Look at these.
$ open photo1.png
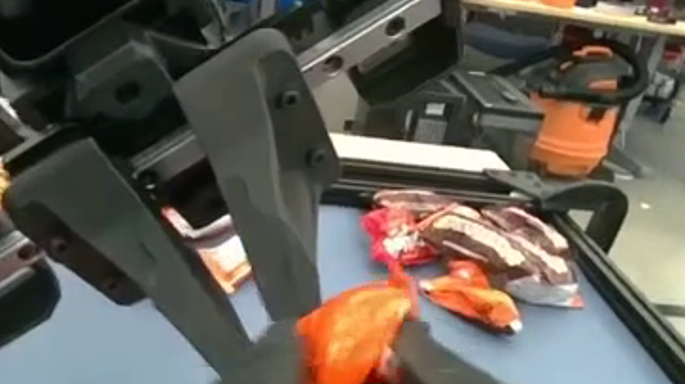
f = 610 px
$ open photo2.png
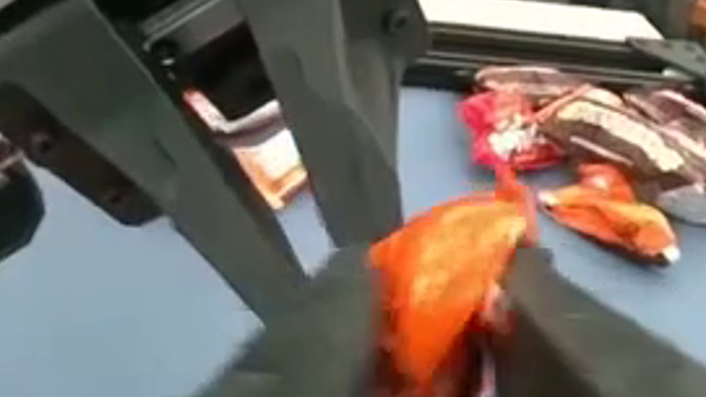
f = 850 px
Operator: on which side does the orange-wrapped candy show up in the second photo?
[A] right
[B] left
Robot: [A]
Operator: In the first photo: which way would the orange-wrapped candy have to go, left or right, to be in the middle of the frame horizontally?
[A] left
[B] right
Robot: [A]
